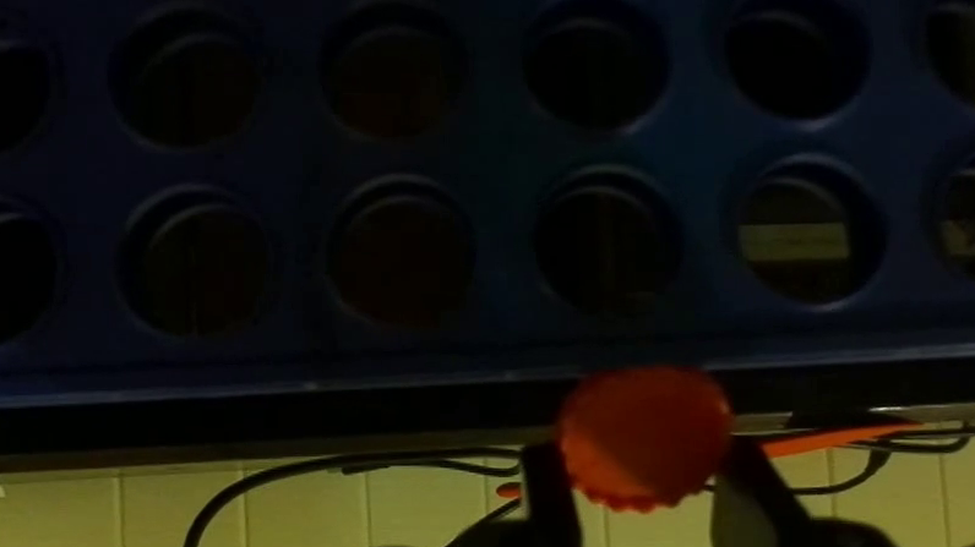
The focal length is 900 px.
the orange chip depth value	16 centimetres
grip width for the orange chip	3 centimetres
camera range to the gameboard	15 centimetres
